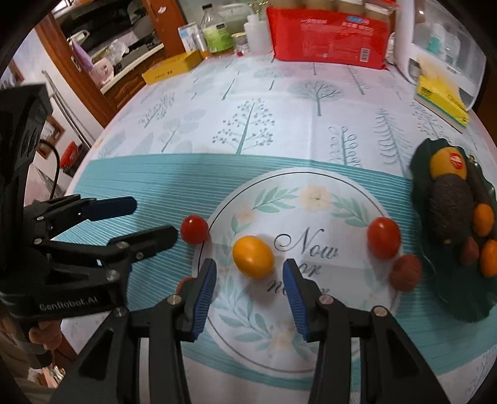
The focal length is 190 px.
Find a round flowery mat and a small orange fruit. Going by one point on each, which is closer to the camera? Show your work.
Round flowery mat: pixel (310, 199), depth ≈ 18.0 cm
Small orange fruit: pixel (253, 256), depth ≈ 14.0 cm
Depths: 14.0 < 18.0
Closer: small orange fruit
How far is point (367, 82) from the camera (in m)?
0.259
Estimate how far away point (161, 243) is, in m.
0.126
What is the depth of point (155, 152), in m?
0.265
